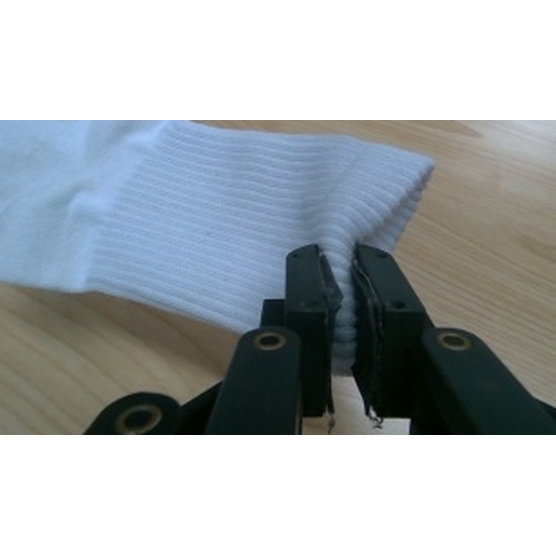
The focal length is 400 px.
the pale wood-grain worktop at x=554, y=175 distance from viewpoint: 0.18m.
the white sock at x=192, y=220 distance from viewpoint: 0.12m.
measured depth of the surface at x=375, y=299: 0.08m.
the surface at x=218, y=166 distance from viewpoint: 0.13m.
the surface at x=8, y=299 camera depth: 0.18m.
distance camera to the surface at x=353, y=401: 0.15m.
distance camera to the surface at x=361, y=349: 0.09m.
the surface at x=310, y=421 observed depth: 0.15m.
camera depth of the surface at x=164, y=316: 0.17m.
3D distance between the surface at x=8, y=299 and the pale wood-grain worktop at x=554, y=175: 0.26m.
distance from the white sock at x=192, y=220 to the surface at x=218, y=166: 0.02m.
